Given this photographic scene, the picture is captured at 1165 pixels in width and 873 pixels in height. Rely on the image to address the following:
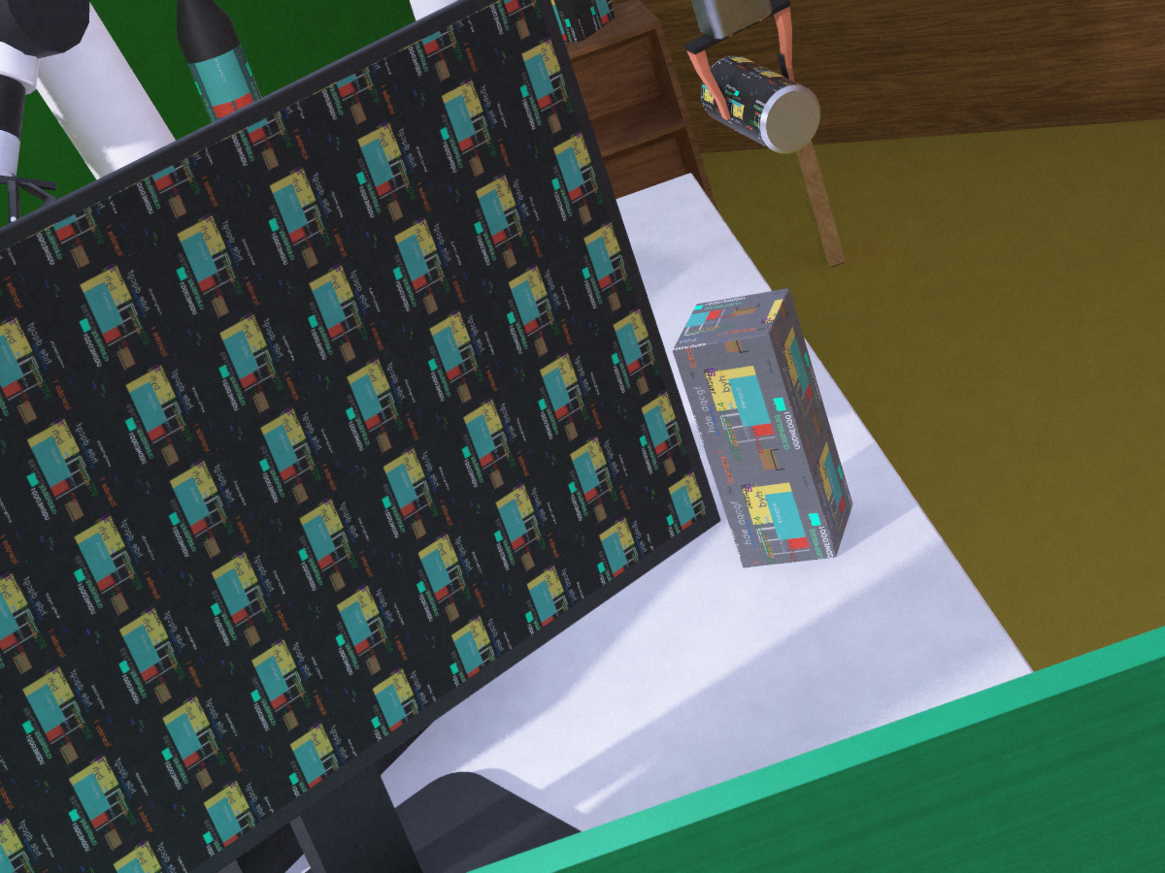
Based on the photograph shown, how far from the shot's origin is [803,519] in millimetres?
1438

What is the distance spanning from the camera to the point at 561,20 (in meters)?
2.786

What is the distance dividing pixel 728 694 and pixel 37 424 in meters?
0.509

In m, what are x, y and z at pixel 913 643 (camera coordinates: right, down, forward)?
(0.215, 0.135, 1.321)

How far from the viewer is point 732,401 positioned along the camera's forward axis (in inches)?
55.32

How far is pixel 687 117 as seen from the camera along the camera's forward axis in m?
2.813

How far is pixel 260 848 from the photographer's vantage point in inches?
51.05

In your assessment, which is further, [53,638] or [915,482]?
[915,482]

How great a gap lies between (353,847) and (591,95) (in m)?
1.886

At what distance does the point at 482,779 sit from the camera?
1.320m

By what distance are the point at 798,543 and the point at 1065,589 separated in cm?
123.0

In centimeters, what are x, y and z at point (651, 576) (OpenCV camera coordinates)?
(5.1, 10.4, 150.5)

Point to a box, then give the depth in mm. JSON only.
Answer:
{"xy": [764, 428], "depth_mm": 1409}

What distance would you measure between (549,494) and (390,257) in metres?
0.188

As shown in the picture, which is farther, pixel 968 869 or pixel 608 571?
pixel 608 571

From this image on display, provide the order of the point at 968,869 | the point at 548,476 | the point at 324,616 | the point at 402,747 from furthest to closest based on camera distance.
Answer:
the point at 402,747 → the point at 548,476 → the point at 324,616 → the point at 968,869

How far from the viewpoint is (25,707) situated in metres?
1.063

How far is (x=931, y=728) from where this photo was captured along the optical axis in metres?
0.833
